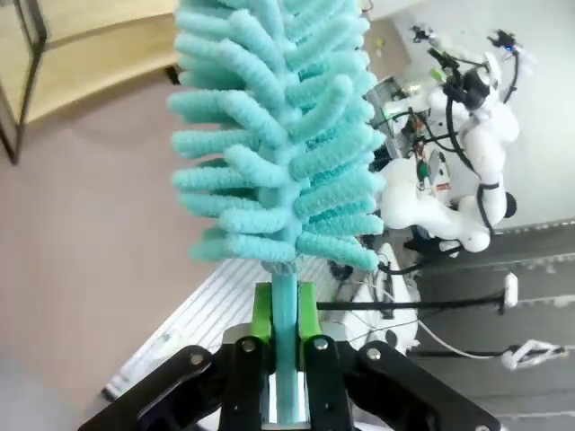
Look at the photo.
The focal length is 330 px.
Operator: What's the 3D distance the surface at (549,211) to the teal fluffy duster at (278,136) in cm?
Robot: 586.6 centimeters.
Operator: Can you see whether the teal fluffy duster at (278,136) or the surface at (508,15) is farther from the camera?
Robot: The surface at (508,15).
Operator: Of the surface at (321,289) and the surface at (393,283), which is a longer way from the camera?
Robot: The surface at (393,283).
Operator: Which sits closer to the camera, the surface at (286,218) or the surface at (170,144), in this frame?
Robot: The surface at (286,218).
